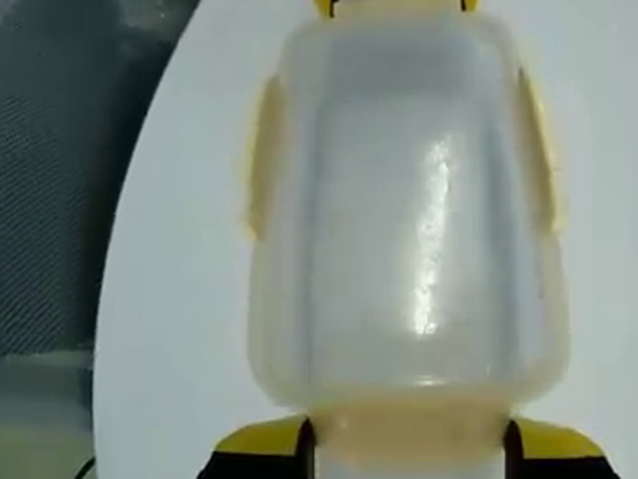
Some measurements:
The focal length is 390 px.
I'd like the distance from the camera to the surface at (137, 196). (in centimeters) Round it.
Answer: The range from the camera to the surface at (137, 196) is 25 cm.
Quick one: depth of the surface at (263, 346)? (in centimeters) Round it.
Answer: From the viewpoint of this photo, the surface at (263, 346) is 20 cm away.
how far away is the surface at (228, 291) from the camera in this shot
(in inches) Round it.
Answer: The surface at (228, 291) has a depth from the camera of 8 in.
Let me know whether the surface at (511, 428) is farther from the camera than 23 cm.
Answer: No
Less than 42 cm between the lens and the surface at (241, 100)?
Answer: Yes
